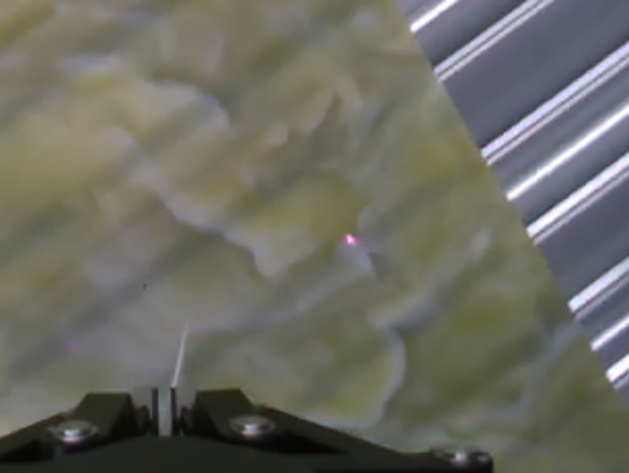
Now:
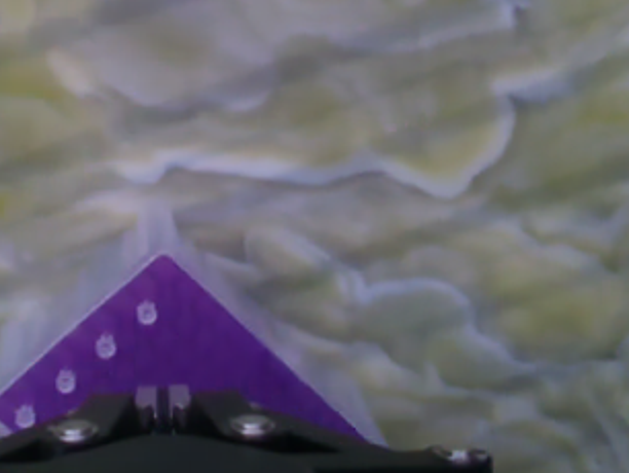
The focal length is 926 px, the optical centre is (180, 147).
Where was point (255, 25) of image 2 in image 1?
[151, 338]
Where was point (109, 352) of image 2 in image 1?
out of view
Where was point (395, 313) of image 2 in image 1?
out of view
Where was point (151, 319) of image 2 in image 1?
out of view
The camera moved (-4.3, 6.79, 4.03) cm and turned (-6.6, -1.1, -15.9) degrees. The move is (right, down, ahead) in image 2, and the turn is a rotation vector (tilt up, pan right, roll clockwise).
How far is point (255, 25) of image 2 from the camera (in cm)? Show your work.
In image 1: (151, 338)
Lens distortion: small
Corrected for the turn = (151, 338) rotated by (6.6, 1.1, 15.9) degrees = (133, 218)
Shift in y = 218 − 25 = 193 px
Pixels from centre = 218 − 147 = 71 px
Depth = (focal length × move down − pixels from centre × move ahead) / shift = (926 × 6.79 − 71 × 4.03) / 193 = (6287.54 − 286.13) / 193 = 6001.41 / 193 = 31.1 cm
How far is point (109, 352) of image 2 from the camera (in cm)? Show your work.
In image 1: out of view, so can't triangulate
Estimated depth ≈ 29.4 cm
